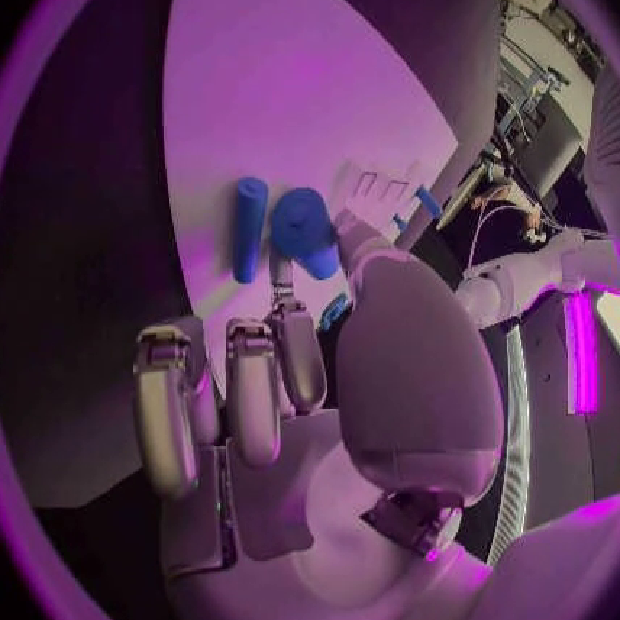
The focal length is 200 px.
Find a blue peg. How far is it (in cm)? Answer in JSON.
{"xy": [249, 226], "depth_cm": 8.2}
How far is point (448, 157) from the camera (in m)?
0.260
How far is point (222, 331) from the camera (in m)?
0.153
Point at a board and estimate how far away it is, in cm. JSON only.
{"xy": [302, 81], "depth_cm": 6.3}
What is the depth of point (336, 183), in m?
0.129
